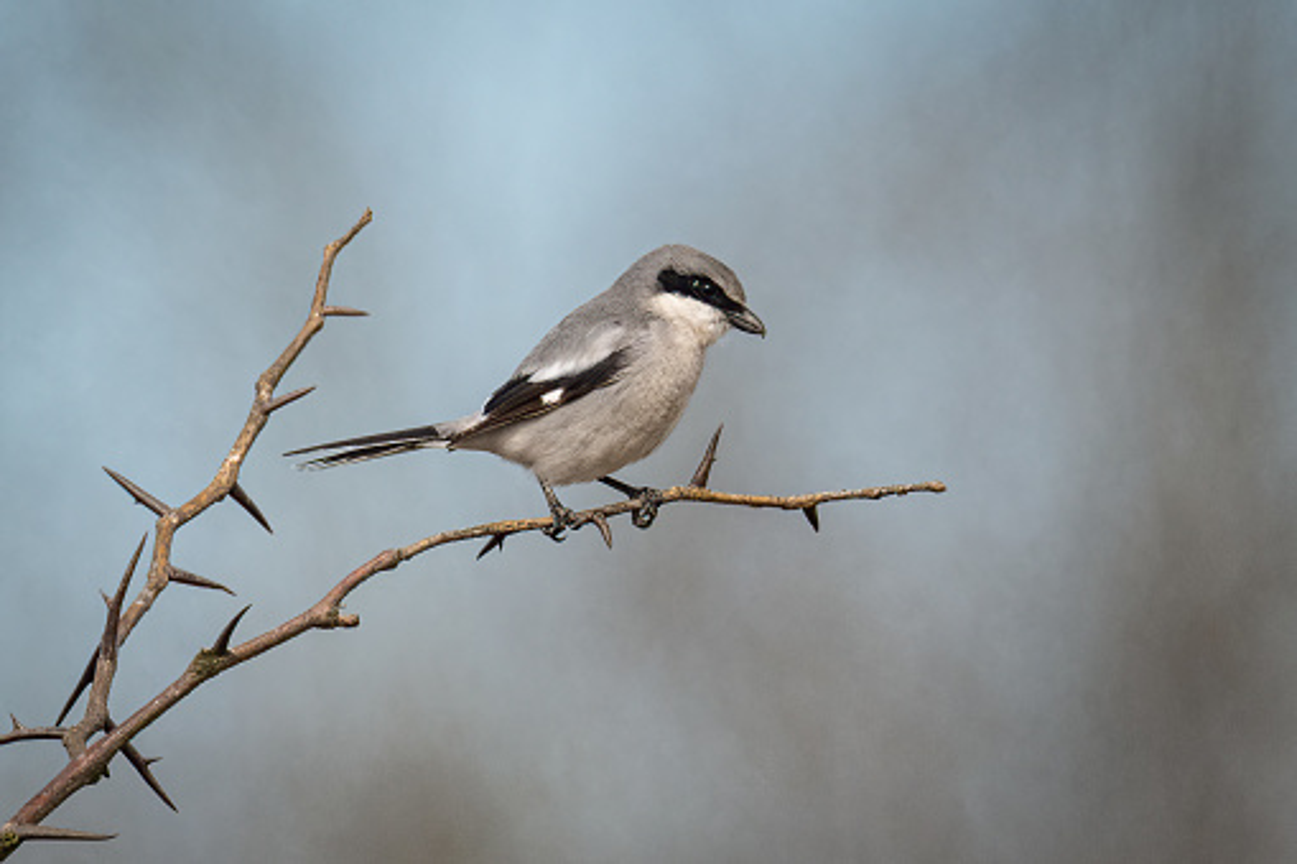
The spot at pixel (691, 279) is at a depth of 78.5 cm.
The estimated depth of the loggerhead shrike near (592, 383) from the camera is 78.7 cm.
In the real scene, the spot at pixel (531, 416) and the loggerhead shrike near (592, 383) are separated by 3.1 cm, point to point.
The camera depth at the spot at pixel (638, 291) is 83.4 cm.
The depth of the spot at pixel (607, 324) is 81.8 cm.
Between the spot at pixel (607, 324) and the spot at pixel (691, 279), the distance is 5.1 cm.
The spot at pixel (531, 416) appears at a camera distance of 77.4 cm.
